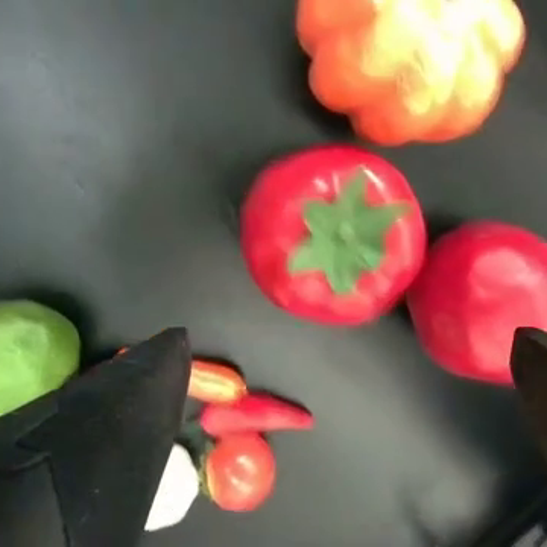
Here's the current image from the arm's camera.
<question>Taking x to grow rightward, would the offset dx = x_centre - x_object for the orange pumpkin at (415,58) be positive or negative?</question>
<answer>negative</answer>
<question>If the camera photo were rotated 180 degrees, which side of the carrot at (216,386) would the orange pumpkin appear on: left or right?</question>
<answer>left</answer>
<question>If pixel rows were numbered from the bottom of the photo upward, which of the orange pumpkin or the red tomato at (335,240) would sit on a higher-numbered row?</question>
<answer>the orange pumpkin</answer>
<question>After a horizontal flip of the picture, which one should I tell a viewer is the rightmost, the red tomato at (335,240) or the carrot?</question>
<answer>the carrot</answer>
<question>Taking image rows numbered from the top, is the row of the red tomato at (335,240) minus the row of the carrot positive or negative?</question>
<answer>negative</answer>
